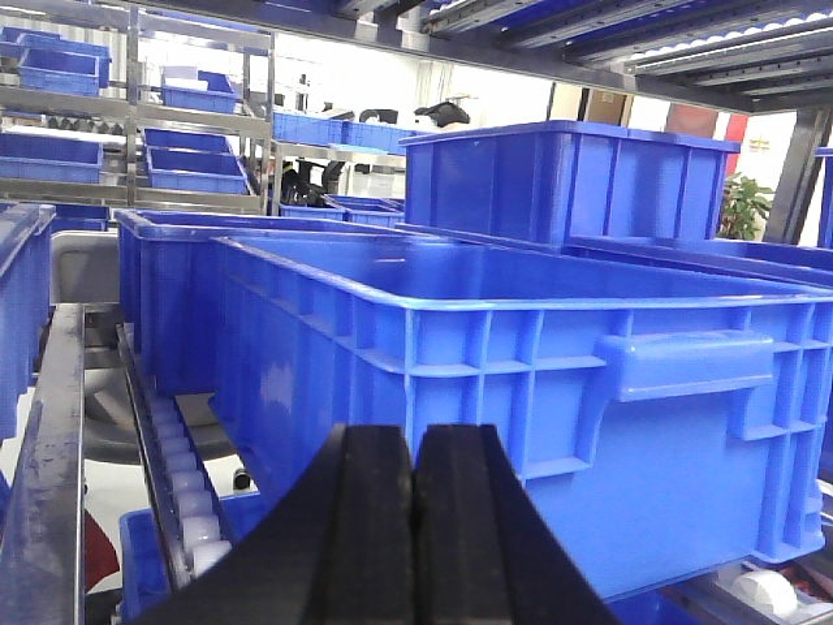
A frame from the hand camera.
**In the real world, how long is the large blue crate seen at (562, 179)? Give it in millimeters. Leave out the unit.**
522

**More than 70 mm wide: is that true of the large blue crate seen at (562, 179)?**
yes

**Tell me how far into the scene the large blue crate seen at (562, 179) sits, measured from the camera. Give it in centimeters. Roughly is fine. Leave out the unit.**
85

